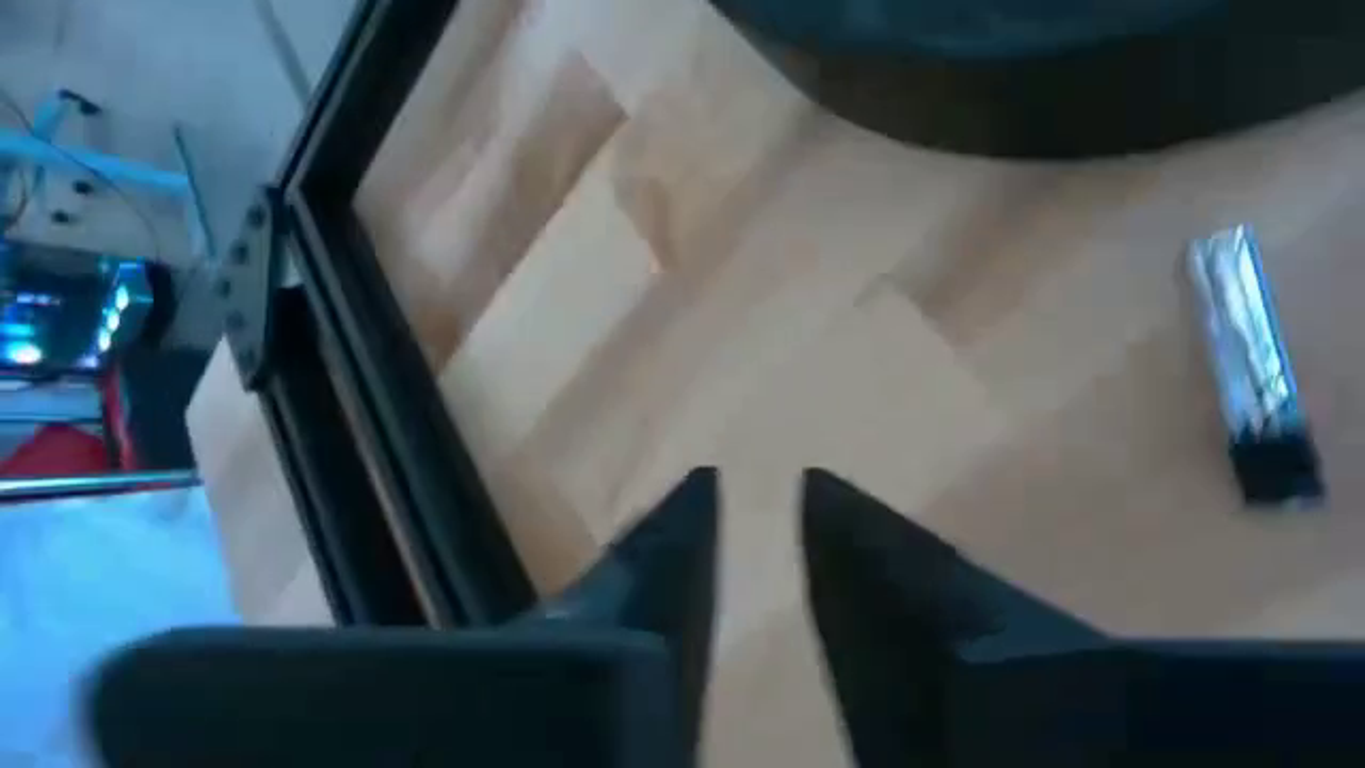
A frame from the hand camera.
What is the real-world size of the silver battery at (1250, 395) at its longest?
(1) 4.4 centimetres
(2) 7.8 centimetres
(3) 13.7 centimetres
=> 1
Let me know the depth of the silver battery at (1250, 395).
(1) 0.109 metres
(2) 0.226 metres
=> 1
